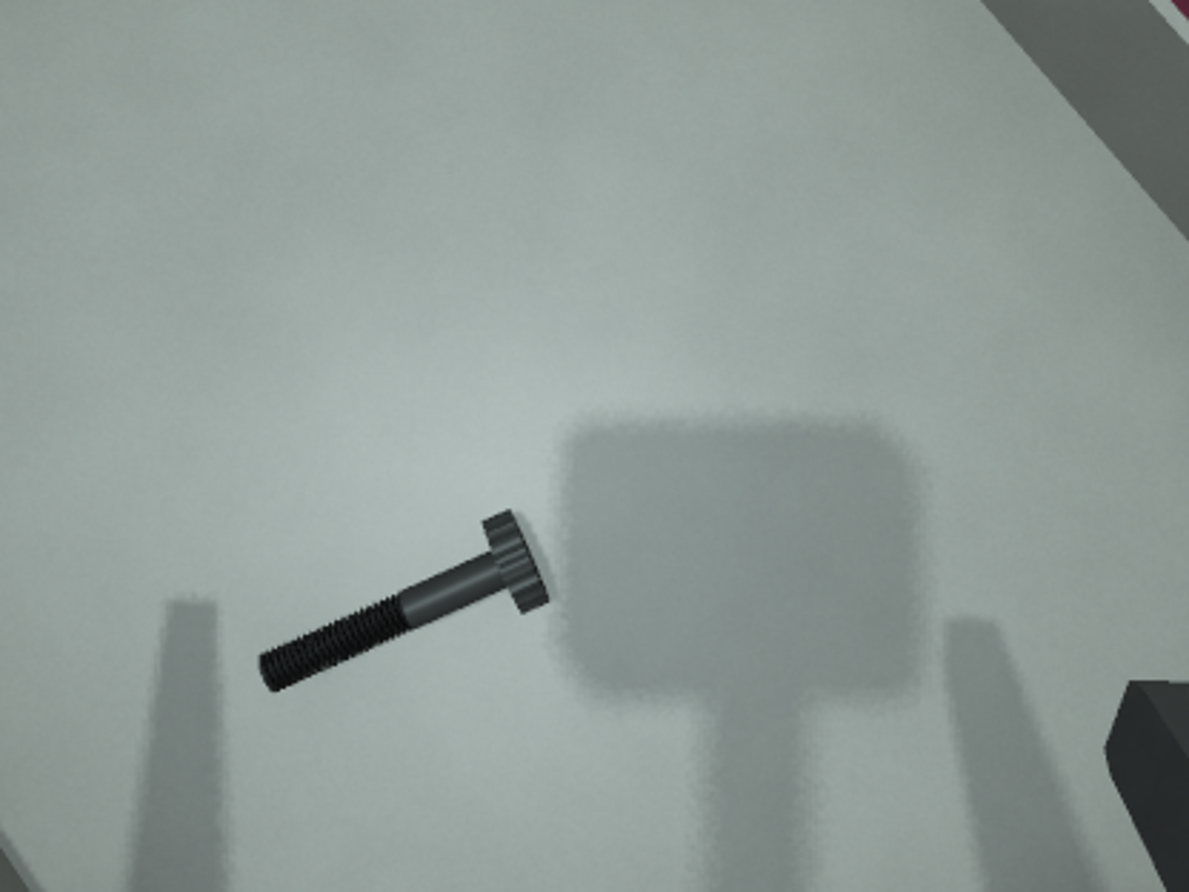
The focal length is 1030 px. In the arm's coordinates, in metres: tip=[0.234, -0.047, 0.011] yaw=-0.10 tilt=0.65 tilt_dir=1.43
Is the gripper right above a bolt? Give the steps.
Bolt: at (415, 607)
Going straight down, the gripper lands at: (512, 621)
Offset right in the image ≈ -0.012 m
Offset up in the image ≈ 0.003 m
Image right, in the arm's axes = (cos(yaw), sin(yaw)) = (cos(-0.10), sin(-0.10)) = (0.995, -0.100)
Image up, in the arm's axes = (-sin(yaw), cos(yaw)) = (0.100, 0.995)
Move = offset right × image right + offset up × image up = -0.012 × (0.995, -0.100) + 0.003 × (0.100, 0.995) = (-0.012, 0.004) m
New position = tip + move = (0.234, -0.047) + (-0.012, 0.004) = (0.222, -0.043) m
Length of the move = √((-0.012)² + 0.004²) = 0.013 m
Lined up (within 0.02 m)? 0.013 < 0.02, so yes
